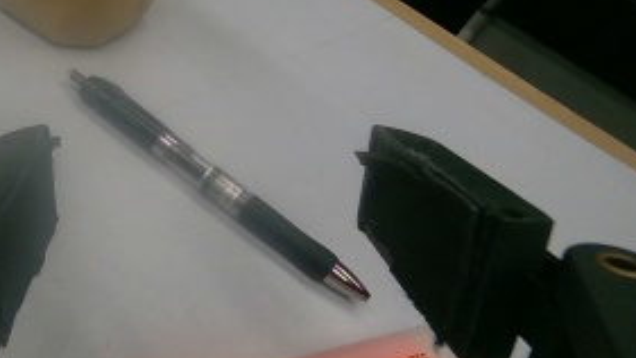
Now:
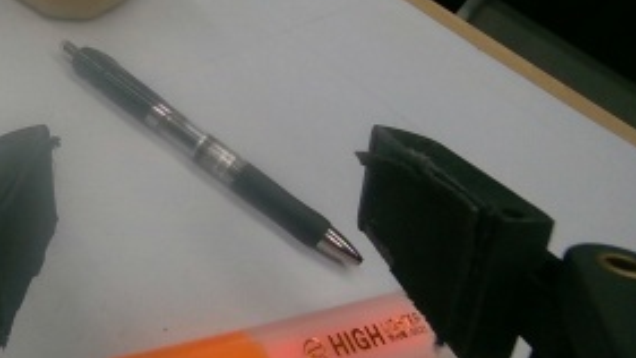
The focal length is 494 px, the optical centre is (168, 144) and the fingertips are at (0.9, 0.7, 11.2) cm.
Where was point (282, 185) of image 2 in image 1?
[289, 219]
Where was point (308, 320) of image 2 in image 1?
out of view
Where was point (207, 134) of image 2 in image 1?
[213, 166]
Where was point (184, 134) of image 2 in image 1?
[190, 166]
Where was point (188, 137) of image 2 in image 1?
[195, 168]
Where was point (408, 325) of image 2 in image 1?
out of view
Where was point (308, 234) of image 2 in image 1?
[316, 269]
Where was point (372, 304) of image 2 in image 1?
[380, 343]
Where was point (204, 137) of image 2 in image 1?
[211, 168]
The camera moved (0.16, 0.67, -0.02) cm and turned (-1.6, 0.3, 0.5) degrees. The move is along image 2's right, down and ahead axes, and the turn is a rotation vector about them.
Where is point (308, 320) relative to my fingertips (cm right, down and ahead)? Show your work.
Match in image 1: out of view, so can't triangulate
Depth ≈ 14.7 cm
Right of the camera = (x - centre x) × depth / focal length = (308 - 168) × 14.7 / 494 = 4.2 cm
Down from the camera = (y - centre y) × depth / focal length = (320 - 144) × 14.7 / 494 = 5.2 cm
Offset = (right, down, depth) - fingertips = (4.2, 5.2, 14.7) - (0.9, 0.7, 11.2) = (3.3, 4.5, 3.5) cm
Between the fingers? no
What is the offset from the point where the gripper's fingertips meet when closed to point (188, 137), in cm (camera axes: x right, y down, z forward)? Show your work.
Match in image 1: (195, 168)
Lens distortion: small
With the camera's turn undone = (195, 168) rotated by (1.6, -0.3, -0.5) degrees = (193, 154)
Shift in y = 154 - 137 = 17 px
Pixels from centre = 154 - 144 = 10 px
Depth = (focal length × move down - pixels from centre × move ahead) / shift = (494 × 0.67 - 10 × (-0.02)) / 17 = (330.98 - (-0.2)) / 17 = 331.18 / 17 = 19.5 cm
Right of the camera = (x - centre x) × depth / focal length = (188 - 168) × 19.5 / 494 = 0.8 cm
Down from the camera = (y - centre y) × depth / focal length = (137 - 144) × 19.5 / 494 = -0.3 cm
Offset = (right, down, depth) - fingertips = (0.8, -0.3, 19.5) - (0.9, 0.7, 11.2) = (-0.1, -1.0, 8.3) cm
Between the fingers? no
